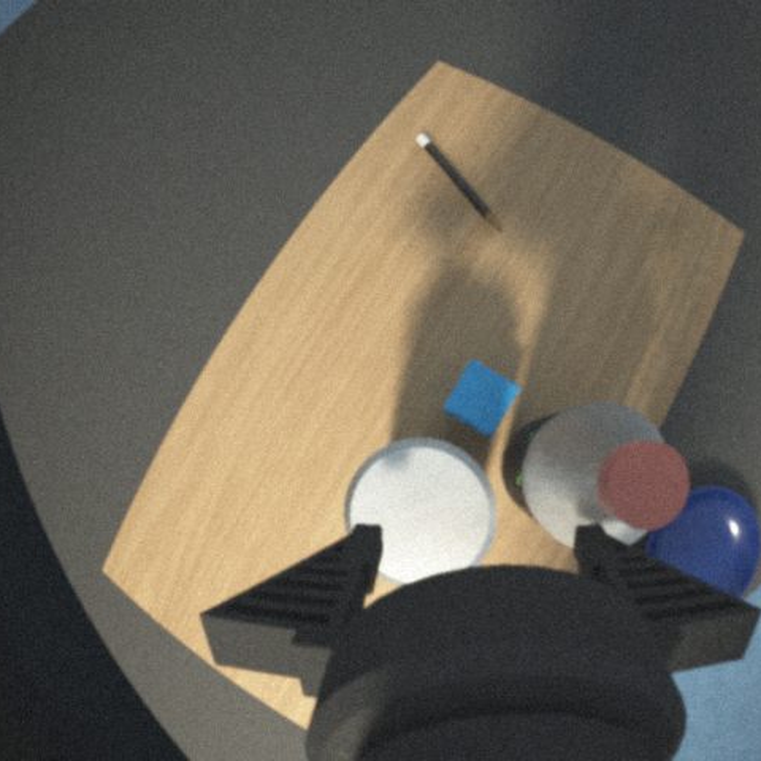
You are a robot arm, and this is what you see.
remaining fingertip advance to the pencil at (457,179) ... 0.213 metres
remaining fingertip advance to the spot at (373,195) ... 0.217 metres
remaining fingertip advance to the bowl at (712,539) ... 0.129 metres
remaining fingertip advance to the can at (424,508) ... 0.032 metres
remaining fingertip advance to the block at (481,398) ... 0.133 metres
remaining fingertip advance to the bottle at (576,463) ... 0.020 metres
